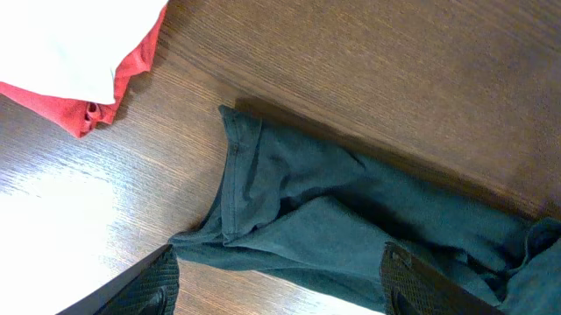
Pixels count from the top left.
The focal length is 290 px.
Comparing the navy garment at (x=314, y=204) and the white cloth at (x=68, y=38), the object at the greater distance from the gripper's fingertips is the white cloth.
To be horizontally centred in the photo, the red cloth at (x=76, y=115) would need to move right.
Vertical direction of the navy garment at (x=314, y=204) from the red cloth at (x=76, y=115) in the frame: down
